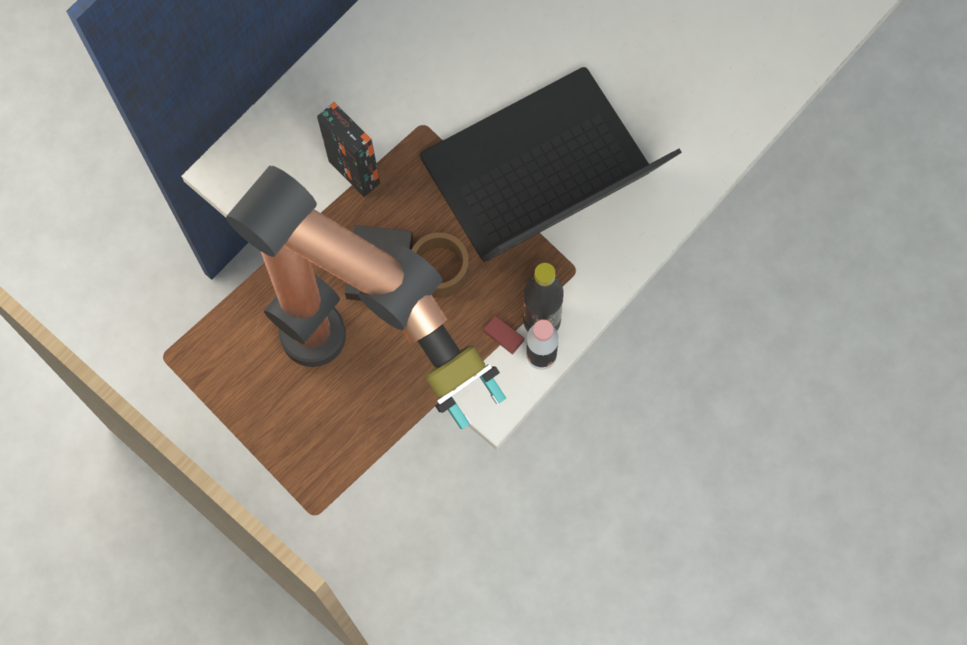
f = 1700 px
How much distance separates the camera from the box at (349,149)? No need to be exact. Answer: Around 8 feet.
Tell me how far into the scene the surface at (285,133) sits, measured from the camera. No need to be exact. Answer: Around 9 feet.
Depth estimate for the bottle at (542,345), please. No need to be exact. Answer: Around 8 feet.
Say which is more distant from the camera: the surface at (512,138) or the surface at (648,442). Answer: The surface at (648,442).
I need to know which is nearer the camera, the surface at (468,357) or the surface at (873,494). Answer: The surface at (468,357).
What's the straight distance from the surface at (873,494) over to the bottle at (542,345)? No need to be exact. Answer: Around 3 feet.
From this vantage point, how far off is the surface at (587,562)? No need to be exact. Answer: Around 11 feet.
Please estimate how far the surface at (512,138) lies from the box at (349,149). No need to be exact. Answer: Around 1 foot.
